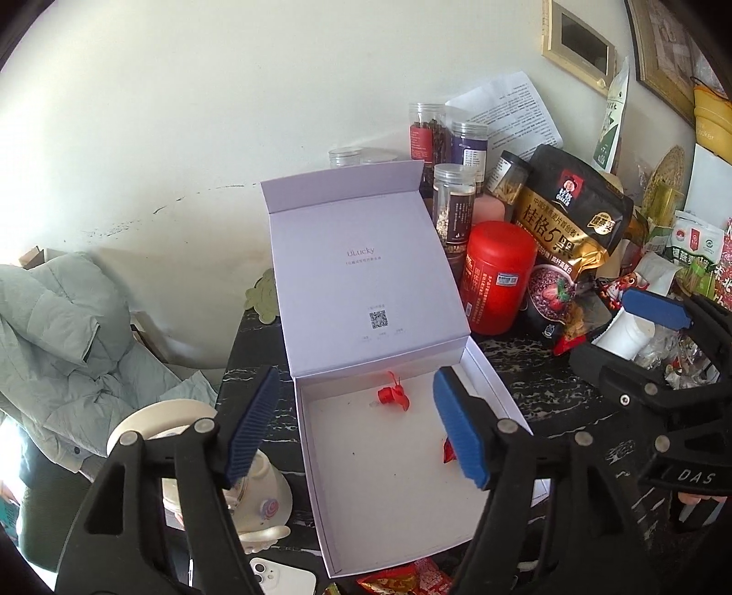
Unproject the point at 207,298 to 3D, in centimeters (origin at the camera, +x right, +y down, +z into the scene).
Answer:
(-37.5, 1.2, 63.3)

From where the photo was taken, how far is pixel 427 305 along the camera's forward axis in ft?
1.123

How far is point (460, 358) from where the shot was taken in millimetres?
359

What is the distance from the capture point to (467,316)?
40.5 cm

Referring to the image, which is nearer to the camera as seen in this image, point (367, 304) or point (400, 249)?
point (367, 304)

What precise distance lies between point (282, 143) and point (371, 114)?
161 mm

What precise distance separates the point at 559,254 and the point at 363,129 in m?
0.373

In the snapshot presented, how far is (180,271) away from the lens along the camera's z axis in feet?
1.902

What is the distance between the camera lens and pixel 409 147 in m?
0.444

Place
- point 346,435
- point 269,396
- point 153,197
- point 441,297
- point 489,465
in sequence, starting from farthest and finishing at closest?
point 153,197 > point 441,297 > point 346,435 > point 269,396 > point 489,465

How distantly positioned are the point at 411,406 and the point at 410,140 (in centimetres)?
42.3

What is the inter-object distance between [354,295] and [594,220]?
0.337 metres

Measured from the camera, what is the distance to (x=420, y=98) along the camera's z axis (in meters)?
0.385

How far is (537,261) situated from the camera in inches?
14.36

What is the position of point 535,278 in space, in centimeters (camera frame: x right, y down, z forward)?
(27.8, -2.3, 37.6)

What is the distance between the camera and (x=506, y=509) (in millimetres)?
45

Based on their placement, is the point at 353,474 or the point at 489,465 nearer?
the point at 489,465

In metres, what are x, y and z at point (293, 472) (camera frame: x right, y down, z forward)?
(-0.073, 0.204, 0.268)

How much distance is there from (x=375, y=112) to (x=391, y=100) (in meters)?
0.035

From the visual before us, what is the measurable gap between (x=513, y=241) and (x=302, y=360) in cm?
30.7

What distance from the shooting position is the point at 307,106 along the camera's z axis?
0.393m

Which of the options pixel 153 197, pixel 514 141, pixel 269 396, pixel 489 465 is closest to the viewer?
pixel 489 465

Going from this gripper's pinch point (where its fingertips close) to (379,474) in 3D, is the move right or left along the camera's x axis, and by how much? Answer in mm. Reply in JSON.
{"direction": "right", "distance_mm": 25}

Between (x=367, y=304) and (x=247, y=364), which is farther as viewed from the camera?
(x=247, y=364)

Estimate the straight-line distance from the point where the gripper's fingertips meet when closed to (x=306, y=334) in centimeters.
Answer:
20.0

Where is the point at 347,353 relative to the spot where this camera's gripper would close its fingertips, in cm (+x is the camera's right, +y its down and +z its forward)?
(-1.1, 3.4, 18.7)

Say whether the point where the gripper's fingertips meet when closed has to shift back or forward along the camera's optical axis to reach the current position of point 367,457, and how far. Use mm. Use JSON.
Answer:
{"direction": "forward", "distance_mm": 146}
